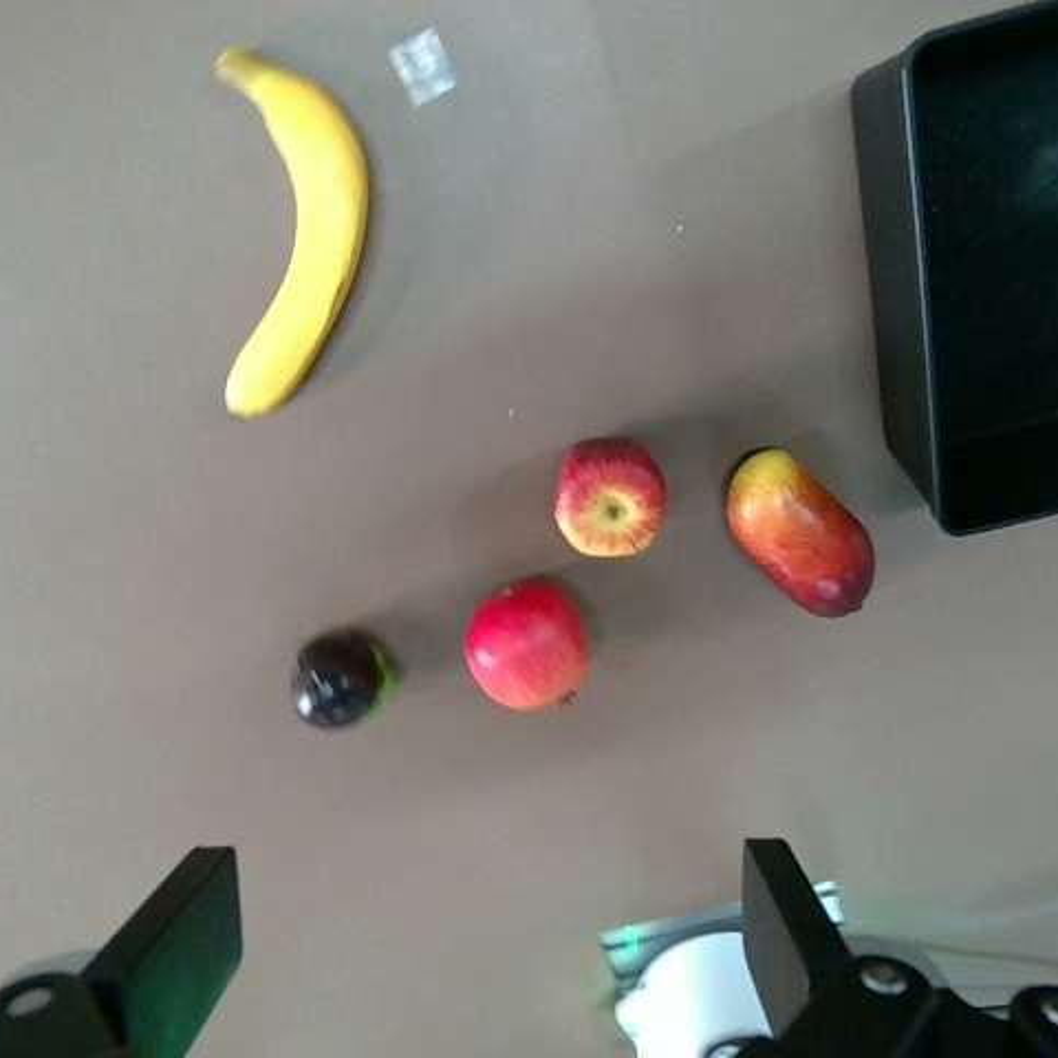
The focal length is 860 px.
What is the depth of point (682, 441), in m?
0.533
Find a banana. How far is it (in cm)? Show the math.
Position in the image: (307, 245)
Endpoints: (291, 71), (301, 384)
Size in the image = sqrt((301 - 291)**2 + (384 - 71)**2) = 313 px
Physical size ~ 16.2 cm
Distance = focal length * physical size / size in the image = 860 * 16.2 / 313 = 44.5 cm
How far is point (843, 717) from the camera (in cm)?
62.1
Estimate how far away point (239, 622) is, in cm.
58.4
